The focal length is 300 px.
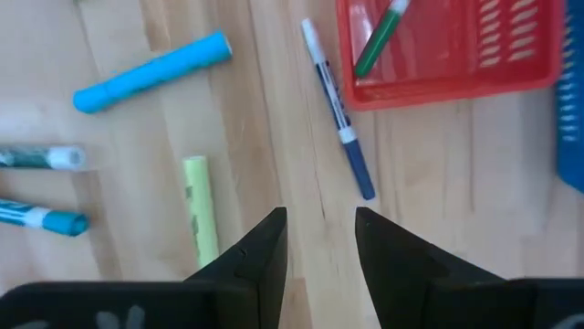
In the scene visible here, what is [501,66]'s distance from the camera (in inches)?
7.36

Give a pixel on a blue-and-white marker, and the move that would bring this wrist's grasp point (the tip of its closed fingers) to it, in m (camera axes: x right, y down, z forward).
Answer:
(338, 114), offset (0.022, -0.055, 0.102)

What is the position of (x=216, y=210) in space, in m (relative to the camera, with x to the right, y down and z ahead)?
(-0.061, 0.036, 0.237)

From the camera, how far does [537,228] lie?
0.231 m

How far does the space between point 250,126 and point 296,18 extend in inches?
3.29

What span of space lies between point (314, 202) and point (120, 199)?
156 millimetres

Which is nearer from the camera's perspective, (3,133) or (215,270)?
(215,270)

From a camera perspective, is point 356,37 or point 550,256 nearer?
point 356,37

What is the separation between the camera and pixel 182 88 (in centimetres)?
22.1

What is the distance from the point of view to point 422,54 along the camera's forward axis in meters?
0.209

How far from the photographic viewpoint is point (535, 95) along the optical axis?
0.213 meters

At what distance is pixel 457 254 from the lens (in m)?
0.237

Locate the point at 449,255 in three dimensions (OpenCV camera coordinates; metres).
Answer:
(0.037, 0.021, 0.069)

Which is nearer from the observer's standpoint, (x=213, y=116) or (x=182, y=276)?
(x=213, y=116)

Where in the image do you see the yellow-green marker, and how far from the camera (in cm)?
(200,220), 22.5 cm

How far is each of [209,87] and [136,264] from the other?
16.0cm

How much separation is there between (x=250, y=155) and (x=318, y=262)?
10.3 centimetres

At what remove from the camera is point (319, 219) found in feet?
0.771

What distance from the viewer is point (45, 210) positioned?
232mm
